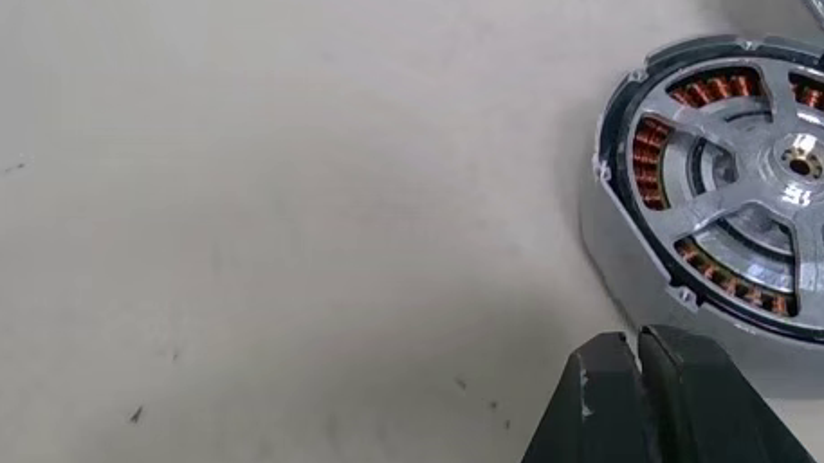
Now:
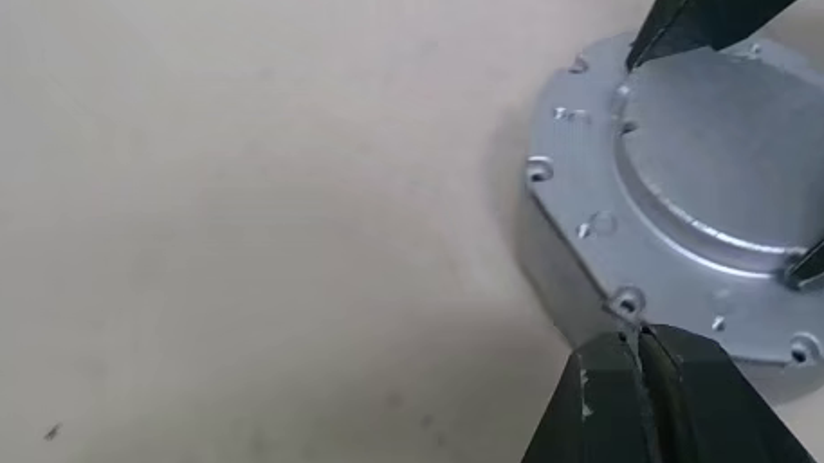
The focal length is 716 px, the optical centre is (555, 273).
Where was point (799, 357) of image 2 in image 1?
moved
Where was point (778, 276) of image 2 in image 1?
moved
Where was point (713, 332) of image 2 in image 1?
hidden
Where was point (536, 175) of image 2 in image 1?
moved
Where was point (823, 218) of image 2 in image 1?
moved
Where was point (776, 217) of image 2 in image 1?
moved
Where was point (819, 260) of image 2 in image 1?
moved
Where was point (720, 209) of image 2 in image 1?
moved
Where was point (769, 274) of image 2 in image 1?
moved
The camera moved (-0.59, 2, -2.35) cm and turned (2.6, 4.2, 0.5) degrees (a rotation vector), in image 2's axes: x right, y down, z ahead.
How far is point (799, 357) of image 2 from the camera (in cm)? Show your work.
Match in image 1: it moved, so can't triangulate
Estimated depth ≈ 12.6 cm
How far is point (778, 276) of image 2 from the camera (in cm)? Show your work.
Match in image 1: it moved, so can't triangulate
Estimated depth ≈ 13.3 cm
